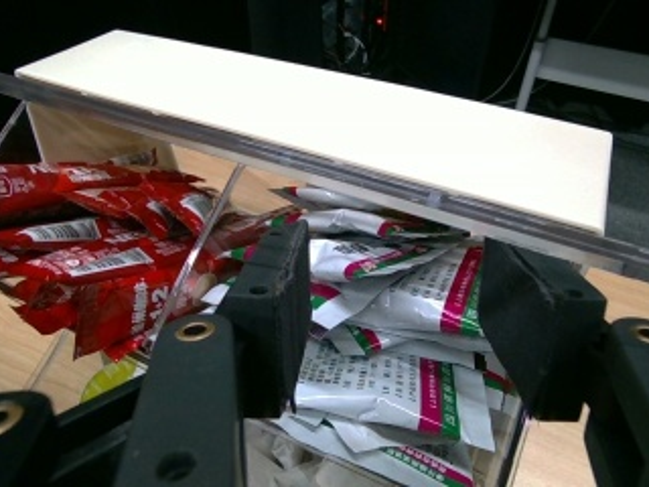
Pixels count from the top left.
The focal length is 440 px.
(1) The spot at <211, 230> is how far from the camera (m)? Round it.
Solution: 0.18 m.
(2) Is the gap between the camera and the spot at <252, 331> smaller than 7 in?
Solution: Yep.
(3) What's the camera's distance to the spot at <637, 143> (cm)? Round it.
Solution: 167 cm.
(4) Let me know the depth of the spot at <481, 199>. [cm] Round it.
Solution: 13 cm.
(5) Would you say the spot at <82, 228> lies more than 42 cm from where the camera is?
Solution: Nope.
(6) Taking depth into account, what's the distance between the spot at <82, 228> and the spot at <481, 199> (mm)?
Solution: 165 mm.
